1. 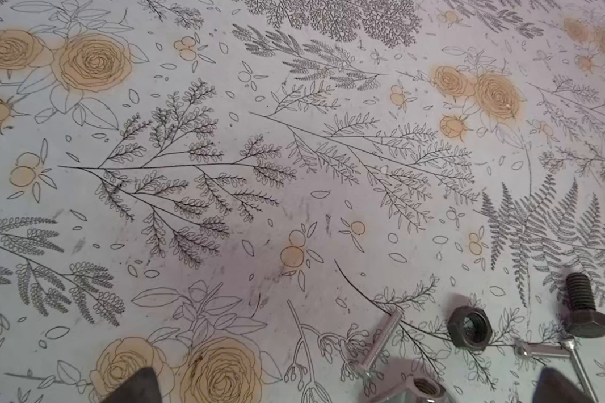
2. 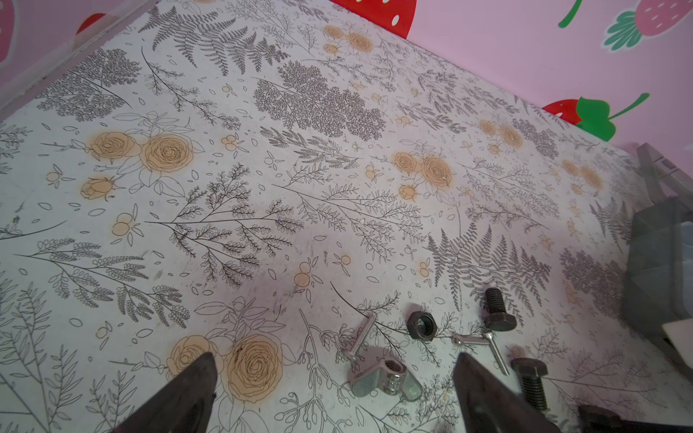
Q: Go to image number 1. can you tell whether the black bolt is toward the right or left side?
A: right
